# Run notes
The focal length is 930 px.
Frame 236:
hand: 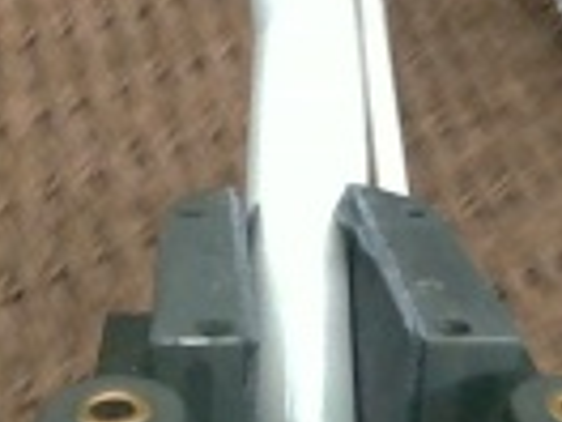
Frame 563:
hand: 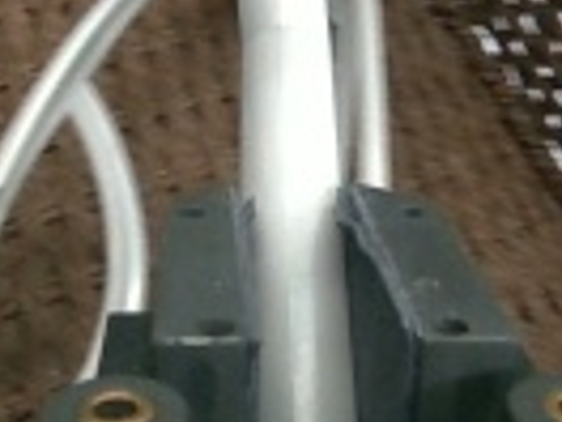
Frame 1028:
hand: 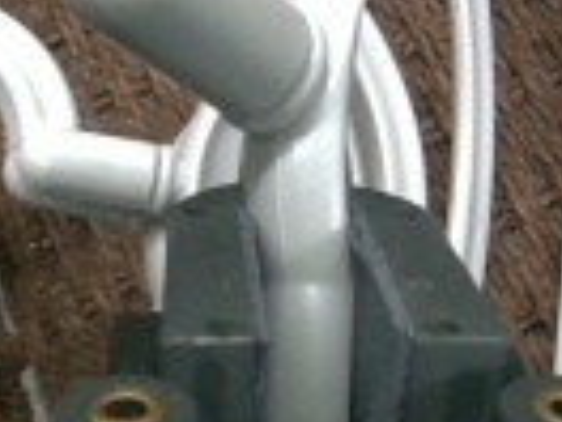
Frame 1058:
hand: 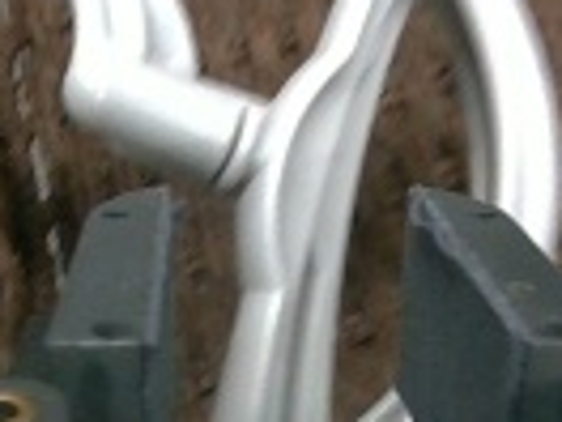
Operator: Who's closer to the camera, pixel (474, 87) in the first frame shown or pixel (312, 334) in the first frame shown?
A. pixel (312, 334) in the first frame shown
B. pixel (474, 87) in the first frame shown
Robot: A
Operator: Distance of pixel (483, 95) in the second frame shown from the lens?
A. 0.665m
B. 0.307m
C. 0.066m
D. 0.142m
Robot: B
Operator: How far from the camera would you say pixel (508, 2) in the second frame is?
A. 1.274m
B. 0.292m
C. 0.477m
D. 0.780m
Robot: B
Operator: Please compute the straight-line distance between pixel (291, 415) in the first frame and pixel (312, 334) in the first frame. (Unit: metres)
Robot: 0.010m
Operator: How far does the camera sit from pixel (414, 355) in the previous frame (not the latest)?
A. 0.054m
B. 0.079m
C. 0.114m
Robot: B
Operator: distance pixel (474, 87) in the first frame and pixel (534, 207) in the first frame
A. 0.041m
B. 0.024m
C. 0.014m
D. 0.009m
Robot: A
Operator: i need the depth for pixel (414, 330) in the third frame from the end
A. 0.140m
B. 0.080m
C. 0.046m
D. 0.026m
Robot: B
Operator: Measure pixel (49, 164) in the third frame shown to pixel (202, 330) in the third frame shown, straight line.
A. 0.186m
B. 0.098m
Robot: B
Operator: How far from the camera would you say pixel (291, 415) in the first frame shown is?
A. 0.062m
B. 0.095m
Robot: B
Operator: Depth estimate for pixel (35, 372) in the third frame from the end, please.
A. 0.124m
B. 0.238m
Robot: B
